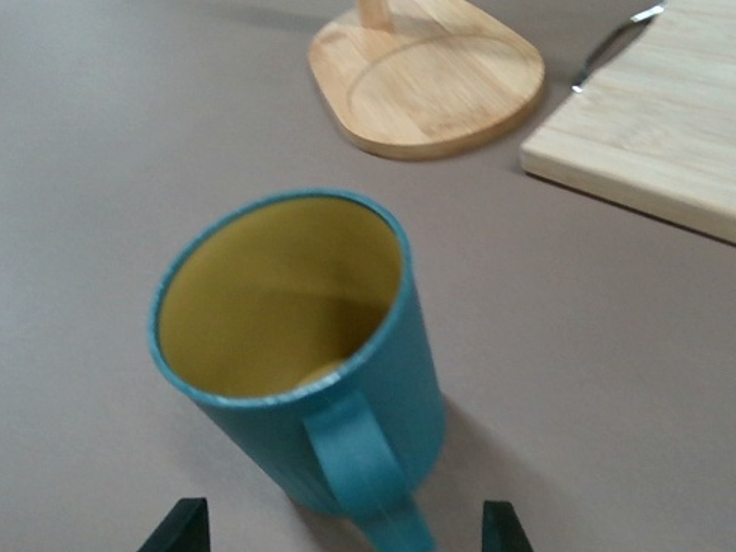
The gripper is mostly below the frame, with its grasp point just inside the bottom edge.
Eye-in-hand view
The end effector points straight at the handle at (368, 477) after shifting 0.007 metres right and 0.024 metres up.
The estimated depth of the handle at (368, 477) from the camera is 0.149 metres.
